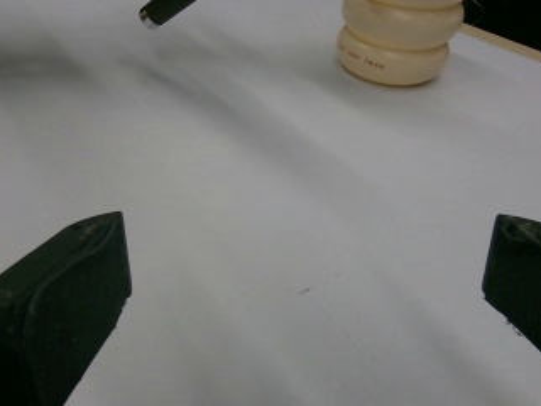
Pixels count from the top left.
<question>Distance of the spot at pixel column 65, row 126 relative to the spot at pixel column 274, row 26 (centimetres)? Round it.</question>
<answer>26 centimetres</answer>
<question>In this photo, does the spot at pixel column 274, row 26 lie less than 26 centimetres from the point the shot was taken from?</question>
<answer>no</answer>
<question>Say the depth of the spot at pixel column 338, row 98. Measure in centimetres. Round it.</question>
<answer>31 centimetres</answer>
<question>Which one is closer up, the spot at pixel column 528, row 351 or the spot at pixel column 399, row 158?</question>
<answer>the spot at pixel column 528, row 351</answer>
